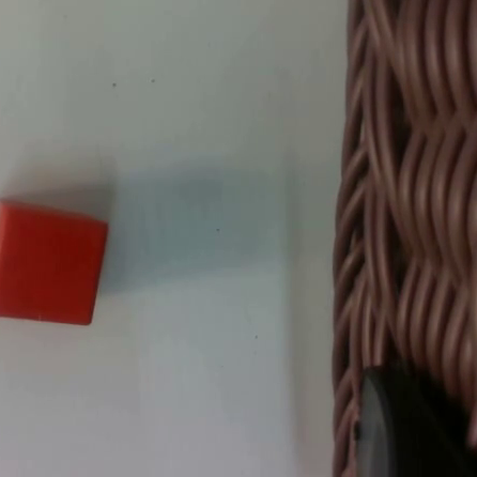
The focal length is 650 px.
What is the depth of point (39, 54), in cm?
19.6
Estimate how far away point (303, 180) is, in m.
0.234
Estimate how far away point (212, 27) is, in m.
0.215
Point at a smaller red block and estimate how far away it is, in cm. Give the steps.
Position in the image: (41, 263)
Edges: (33, 319), (52, 209)
Apparent size = √((52 − 33)² + (319 − 209)²) = 112 px
Actual size ≈ 3.2 cm
Depth = focal length × actual size / apparent size = 650 × 3.2 / 112 = 18.6 cm
